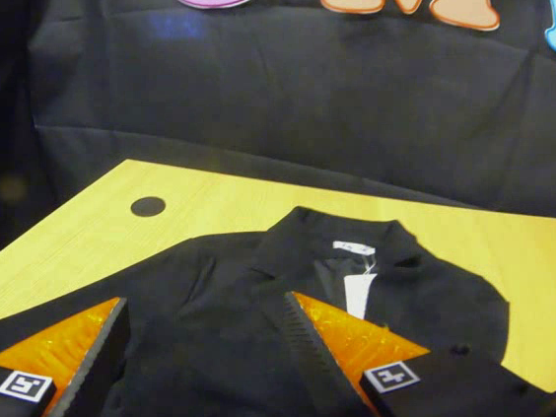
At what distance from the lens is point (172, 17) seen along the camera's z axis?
0.574 meters

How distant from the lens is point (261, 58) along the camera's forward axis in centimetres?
59.8

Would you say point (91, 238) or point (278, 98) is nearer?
point (91, 238)

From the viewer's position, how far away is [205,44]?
1.977ft

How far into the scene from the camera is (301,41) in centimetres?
56.0

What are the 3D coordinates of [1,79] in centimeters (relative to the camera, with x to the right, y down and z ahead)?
(-72.4, -40.4, 57.1)

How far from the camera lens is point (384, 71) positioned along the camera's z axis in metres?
0.549

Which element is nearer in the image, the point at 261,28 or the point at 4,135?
the point at 261,28

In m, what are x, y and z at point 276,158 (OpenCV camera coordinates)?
(-0.001, -0.128, 0.724)

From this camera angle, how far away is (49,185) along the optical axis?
901mm

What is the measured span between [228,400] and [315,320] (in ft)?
0.505

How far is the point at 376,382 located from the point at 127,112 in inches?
33.99

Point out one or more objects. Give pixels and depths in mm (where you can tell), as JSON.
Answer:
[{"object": "black garment", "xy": [214, 359], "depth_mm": 248}, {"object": "wooden table", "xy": [520, 270]}]

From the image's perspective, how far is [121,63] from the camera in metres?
0.669

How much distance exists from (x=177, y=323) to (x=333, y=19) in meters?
0.614

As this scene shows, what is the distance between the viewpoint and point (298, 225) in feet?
1.391

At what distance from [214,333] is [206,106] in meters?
0.584

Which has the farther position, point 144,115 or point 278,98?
point 144,115
